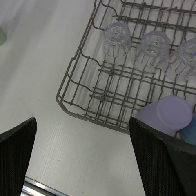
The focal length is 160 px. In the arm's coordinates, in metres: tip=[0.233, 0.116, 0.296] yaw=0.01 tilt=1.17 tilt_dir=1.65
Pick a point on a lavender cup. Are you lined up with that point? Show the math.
Lavender cup: pixel (166, 114)
Going straight down, the gripper lands at: (100, 138)
Error right in the image ≈ 0.122 m
Error up in the image ≈ 0.029 m
Image right, in the arm's axes = (cos(yaw), sin(yaw)) = (cos(0.01), sin(0.01)) = (1.000, 0.010)
Image up, in the arm's axes = (-sin(yaw), cos(yaw)) = (-0.010, 1.000)
Move = error right × image right + error up × image up = 0.122 × (1.000, 0.010) + 0.029 × (-0.010, 1.000) = (0.122, 0.030) m
Target = tip + move = (0.233, 0.116) + (0.122, 0.030) = (0.355, 0.146) m
Length of the move = √(0.122² + 0.030²) = 0.126 m
Lined up (within 0.02 m)? 0.126 ≥ 0.02, so no
